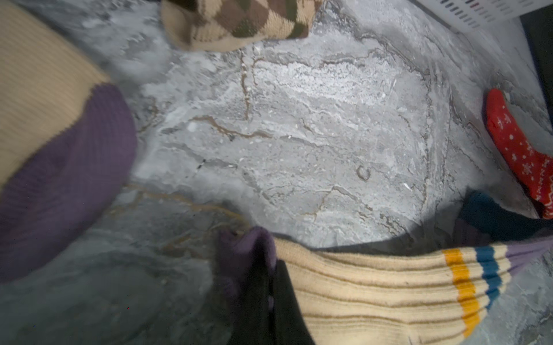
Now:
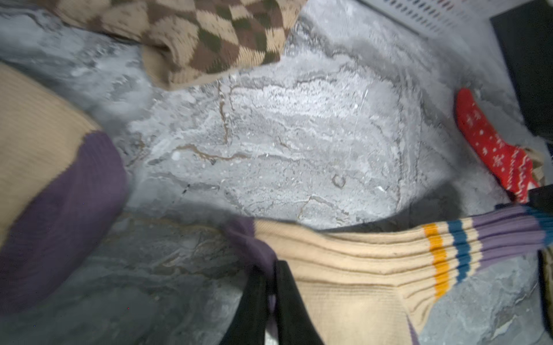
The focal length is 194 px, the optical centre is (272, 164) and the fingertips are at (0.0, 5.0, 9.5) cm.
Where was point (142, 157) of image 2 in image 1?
[155, 124]
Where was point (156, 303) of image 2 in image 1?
[163, 287]
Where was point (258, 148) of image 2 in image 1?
[280, 128]
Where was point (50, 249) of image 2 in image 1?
[48, 214]
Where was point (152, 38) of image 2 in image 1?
out of view
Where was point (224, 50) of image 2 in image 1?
[253, 11]
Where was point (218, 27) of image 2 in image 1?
out of view
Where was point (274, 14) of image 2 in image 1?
out of view
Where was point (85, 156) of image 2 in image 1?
[92, 110]
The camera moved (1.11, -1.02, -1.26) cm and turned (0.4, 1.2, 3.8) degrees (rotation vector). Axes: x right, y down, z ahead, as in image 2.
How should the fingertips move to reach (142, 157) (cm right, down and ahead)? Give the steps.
In image 1: (155, 124)
Lens distortion: small
Corrected for the turn = (155, 124) rotated by (-0.4, -1.2, -3.8) degrees = (147, 133)
Shift in y = 133 - 157 = -24 px
Pixels from centre = 133 - 164 = -31 px
Depth = (focal length · move down - pixels from centre · move ahead) / shift = (194 · (-1.02) - (-31) · (-1.26)) / (-24) = (-197.88 - 39.06) / (-24) = -236.94 / (-24) = 9.9 cm
Right of the camera = (x - centre x) · depth / focal length = (142 - 272) · 9.9 / 194 = -6.6 cm
Down from the camera = (y - centre y) · depth / focal length = (157 - 164) · 9.9 / 194 = -0.4 cm
From the fingertips = (right, down, depth) - fingertips = (-6.6, -0.4, 9.9) - (0.0, 5.0, 9.5) = (-6.6, -5.4, 0.4) cm
Would the fingertips close on that exact spot? no
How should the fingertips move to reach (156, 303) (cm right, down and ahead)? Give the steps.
In image 1: (163, 287)
Lens distortion: small, but non-square pixels can throw off triangulation
Depth by eye ≈ 9.6 cm
Right of the camera ≈ -5.8 cm
Down from the camera ≈ 6.5 cm
From the fingertips = (right, down, depth) - fingertips = (-5.8, 6.5, 9.6) - (0.0, 5.0, 9.5) = (-5.8, 1.5, 0.1) cm
Would the fingertips close on that exact spot? no
